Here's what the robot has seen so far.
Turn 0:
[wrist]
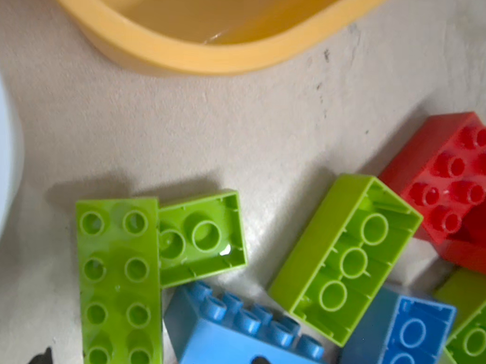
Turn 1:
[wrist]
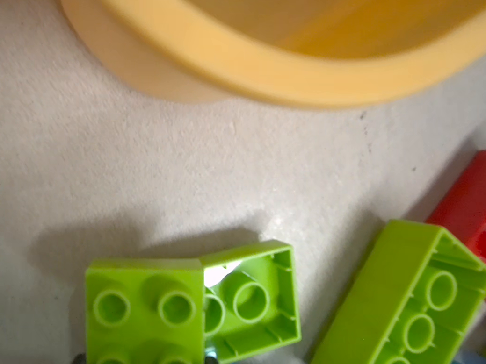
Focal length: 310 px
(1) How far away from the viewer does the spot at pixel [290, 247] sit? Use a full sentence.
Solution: Along the camera's viewing axis, the spot at pixel [290, 247] is 11.0 cm out.
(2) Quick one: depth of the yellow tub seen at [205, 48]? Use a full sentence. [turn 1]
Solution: The camera is separated from the yellow tub seen at [205, 48] by 3.9 cm.
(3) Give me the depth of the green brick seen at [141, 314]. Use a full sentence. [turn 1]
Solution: From the look of it, the green brick seen at [141, 314] is 7.5 cm from the camera.
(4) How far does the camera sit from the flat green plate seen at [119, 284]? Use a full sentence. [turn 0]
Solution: Looking through the camera, the flat green plate seen at [119, 284] is about 11.1 cm away.
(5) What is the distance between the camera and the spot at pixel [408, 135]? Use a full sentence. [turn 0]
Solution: The camera depth at the spot at pixel [408, 135] is 18.6 cm.
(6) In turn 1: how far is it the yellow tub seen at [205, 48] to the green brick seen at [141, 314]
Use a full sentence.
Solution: The direct distance between the yellow tub seen at [205, 48] and the green brick seen at [141, 314] works out to 6.3 cm.
